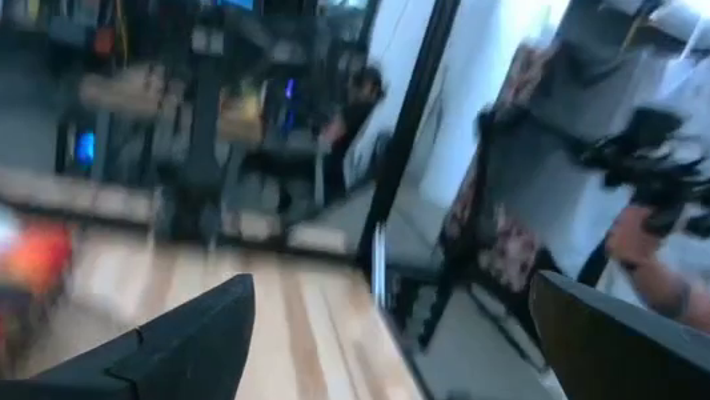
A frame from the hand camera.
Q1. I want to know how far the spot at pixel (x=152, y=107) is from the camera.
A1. The spot at pixel (x=152, y=107) appears at a camera distance of 1.86 m.

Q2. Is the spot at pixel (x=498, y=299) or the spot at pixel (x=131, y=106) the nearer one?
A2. Of the spot at pixel (x=131, y=106) and the spot at pixel (x=498, y=299), the one nearer the lens is the spot at pixel (x=131, y=106).

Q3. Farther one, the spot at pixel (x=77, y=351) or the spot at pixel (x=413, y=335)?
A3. Comparing the spot at pixel (x=413, y=335) and the spot at pixel (x=77, y=351), the more distant object is the spot at pixel (x=413, y=335).

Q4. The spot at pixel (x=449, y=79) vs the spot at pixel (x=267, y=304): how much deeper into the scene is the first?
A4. How much farther the spot at pixel (x=449, y=79) is than the spot at pixel (x=267, y=304) from the camera: 4.00 m.

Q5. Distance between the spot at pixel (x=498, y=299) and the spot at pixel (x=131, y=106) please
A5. distance from the spot at pixel (x=498, y=299) to the spot at pixel (x=131, y=106) is roughly 2.63 m

